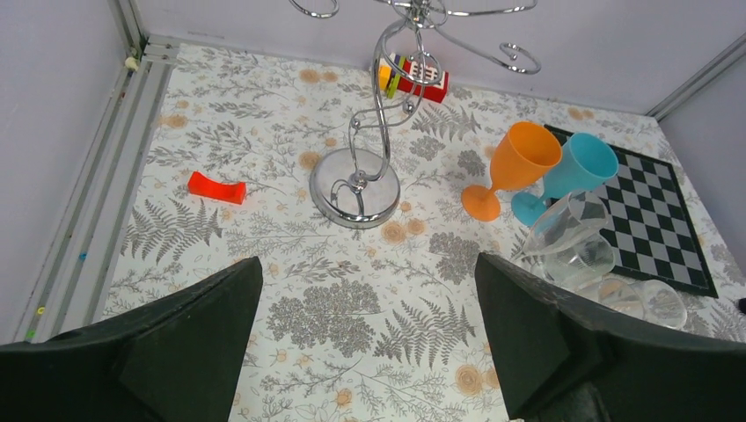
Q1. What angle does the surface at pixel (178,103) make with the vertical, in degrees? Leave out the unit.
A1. 90

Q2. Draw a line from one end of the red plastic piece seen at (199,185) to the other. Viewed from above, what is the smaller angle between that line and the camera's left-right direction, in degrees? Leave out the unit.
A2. 6

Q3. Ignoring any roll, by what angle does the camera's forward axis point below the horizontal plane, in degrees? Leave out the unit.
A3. 57

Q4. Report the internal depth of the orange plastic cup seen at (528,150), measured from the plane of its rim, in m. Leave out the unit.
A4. 0.164

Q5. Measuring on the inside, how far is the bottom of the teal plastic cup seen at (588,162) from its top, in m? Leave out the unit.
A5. 0.159

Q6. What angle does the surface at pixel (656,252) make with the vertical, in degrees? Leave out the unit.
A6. 89

